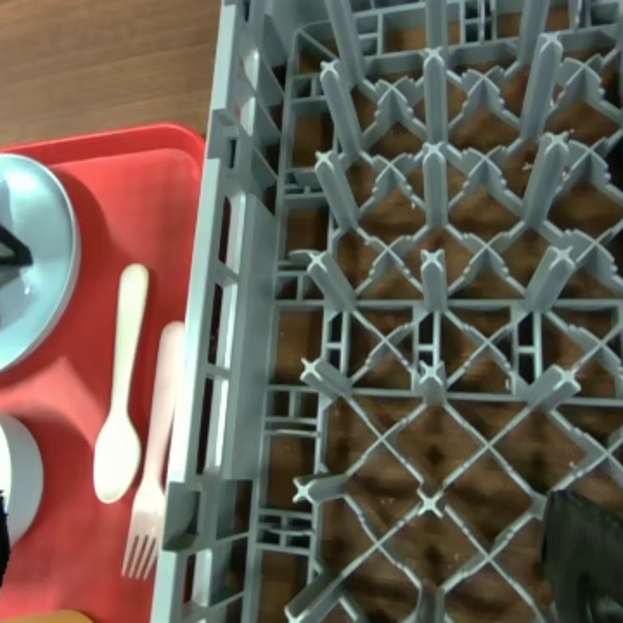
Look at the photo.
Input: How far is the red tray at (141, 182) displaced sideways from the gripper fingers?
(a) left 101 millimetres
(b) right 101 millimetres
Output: a
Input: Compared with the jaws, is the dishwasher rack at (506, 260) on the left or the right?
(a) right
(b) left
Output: a
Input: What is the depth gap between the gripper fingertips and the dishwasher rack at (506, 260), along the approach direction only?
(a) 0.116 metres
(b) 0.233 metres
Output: b
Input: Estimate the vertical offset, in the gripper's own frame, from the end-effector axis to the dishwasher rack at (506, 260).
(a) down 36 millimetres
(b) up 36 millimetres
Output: a
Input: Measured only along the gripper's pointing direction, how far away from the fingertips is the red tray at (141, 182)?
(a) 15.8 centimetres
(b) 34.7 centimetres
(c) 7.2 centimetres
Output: b
